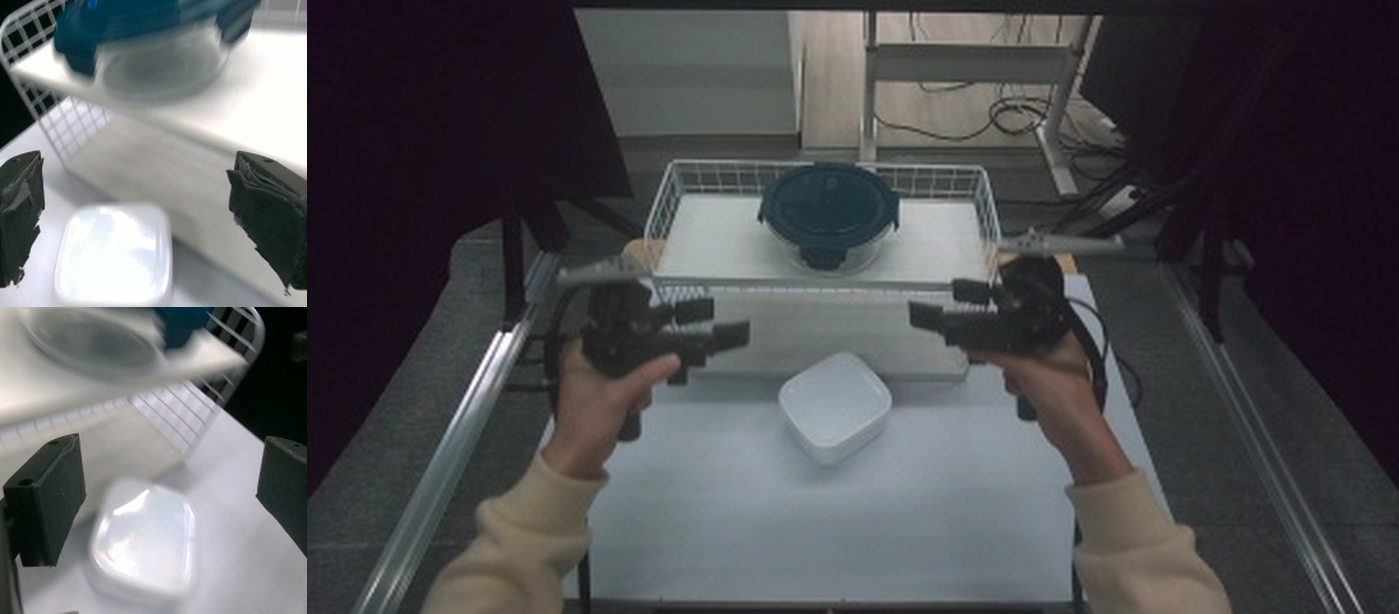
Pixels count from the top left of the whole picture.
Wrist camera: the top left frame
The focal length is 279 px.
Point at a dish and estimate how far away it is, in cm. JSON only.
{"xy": [114, 253], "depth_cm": 29.5}
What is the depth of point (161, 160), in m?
0.433
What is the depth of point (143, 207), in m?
0.324
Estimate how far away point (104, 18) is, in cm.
18.6
